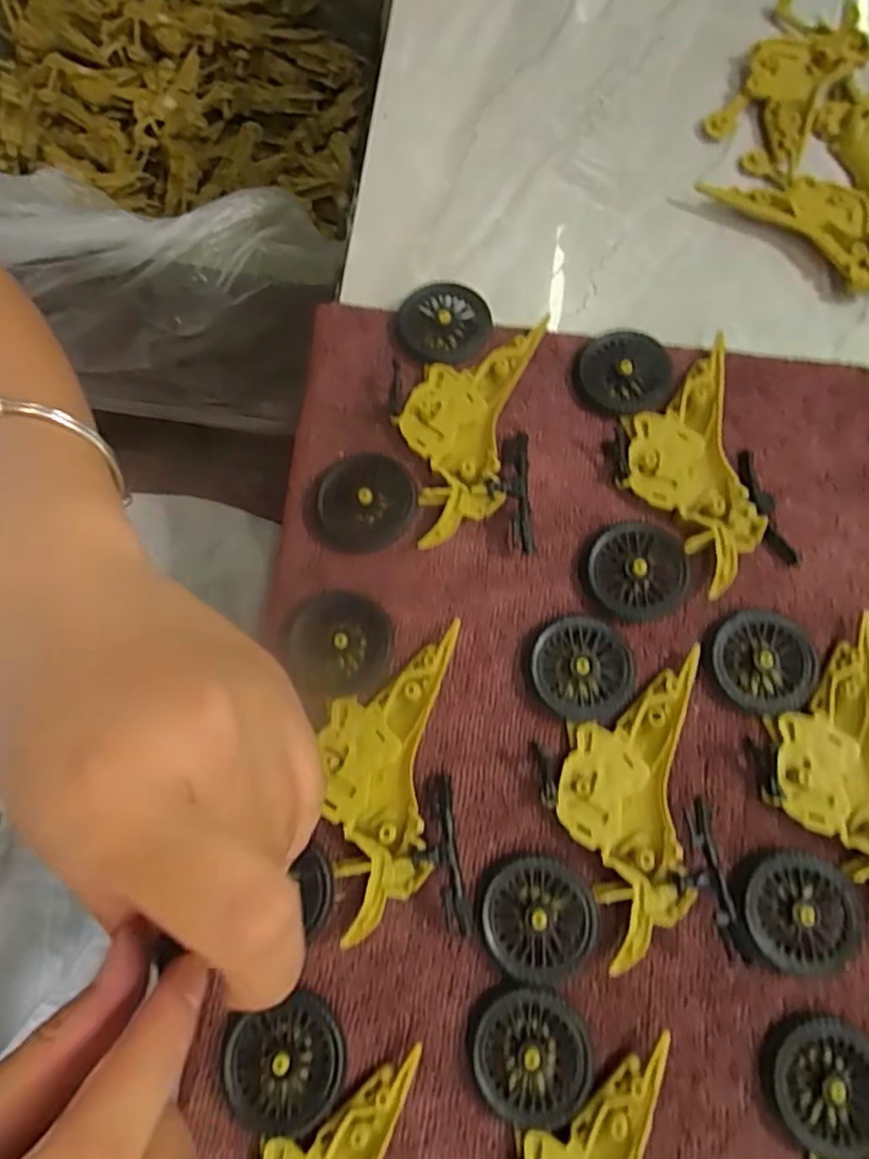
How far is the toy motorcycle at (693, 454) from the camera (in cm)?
25.3
